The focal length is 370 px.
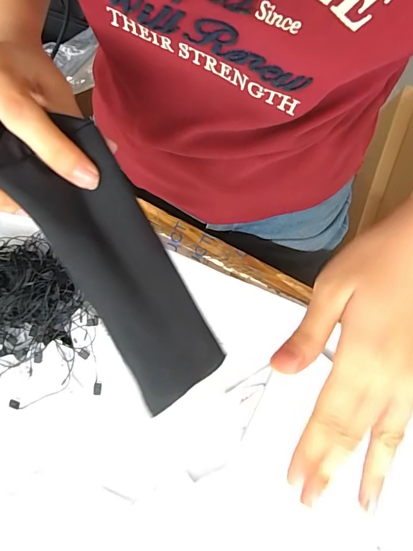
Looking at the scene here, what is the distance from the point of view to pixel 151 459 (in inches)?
15.02

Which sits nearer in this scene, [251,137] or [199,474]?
[251,137]

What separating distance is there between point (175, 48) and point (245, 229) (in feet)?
0.72

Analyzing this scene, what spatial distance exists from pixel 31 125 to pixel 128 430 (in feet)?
1.03

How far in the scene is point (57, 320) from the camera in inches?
14.61

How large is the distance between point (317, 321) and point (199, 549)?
0.917ft

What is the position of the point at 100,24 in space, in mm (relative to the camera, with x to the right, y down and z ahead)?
(-83, -196, 250)

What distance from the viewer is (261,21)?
18.8 centimetres

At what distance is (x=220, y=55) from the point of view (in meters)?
0.23

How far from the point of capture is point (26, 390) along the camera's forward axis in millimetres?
375

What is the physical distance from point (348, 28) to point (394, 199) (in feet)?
2.33

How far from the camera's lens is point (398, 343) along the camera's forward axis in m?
0.21

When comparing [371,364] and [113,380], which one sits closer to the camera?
[371,364]

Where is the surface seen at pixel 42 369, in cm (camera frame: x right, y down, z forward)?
(-16.2, 8.8, 37.4)

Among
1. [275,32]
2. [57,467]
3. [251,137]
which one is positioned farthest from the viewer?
[57,467]

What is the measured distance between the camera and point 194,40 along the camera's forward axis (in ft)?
0.74

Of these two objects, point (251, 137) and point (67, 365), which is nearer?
point (251, 137)

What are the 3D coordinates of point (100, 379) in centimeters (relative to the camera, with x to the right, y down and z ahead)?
(-10.6, 9.7, 37.9)

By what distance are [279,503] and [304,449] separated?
19.4 centimetres

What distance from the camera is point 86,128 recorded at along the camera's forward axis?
0.538ft

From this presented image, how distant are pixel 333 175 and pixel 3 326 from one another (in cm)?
35.7

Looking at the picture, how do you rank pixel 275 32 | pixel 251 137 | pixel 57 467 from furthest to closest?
pixel 57 467, pixel 251 137, pixel 275 32

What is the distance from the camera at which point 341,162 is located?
35.3 cm
